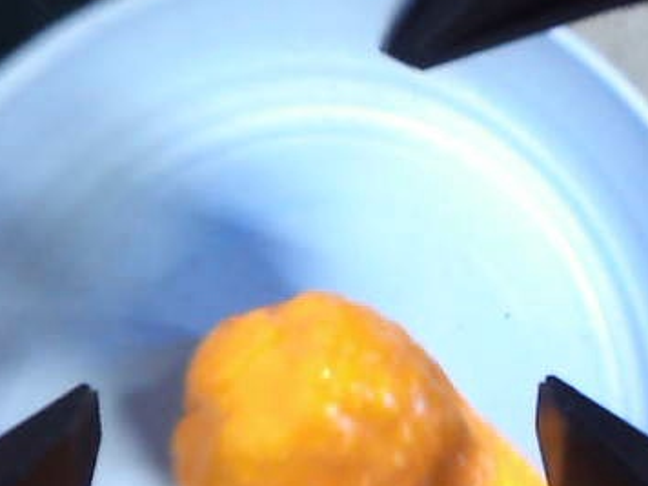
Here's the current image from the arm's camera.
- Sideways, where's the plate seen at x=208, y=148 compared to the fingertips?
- Left by 1.0 in.
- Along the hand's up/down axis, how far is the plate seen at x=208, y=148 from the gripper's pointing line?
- Up by 0.7 in.
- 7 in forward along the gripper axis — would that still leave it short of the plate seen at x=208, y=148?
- Nope.
